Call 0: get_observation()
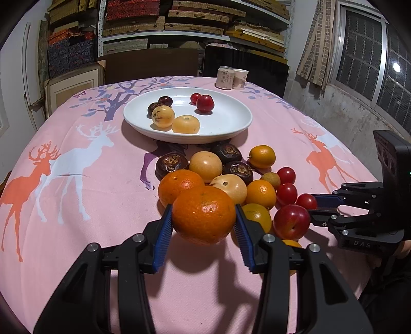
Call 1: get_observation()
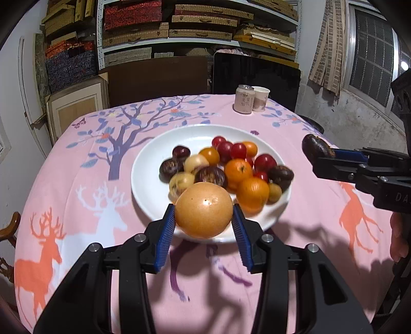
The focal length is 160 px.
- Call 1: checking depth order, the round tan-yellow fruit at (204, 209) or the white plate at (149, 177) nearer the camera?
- The round tan-yellow fruit.
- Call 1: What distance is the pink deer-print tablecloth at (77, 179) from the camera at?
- 0.235 meters.
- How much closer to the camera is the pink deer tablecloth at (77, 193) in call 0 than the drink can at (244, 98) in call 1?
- 0.321 meters.
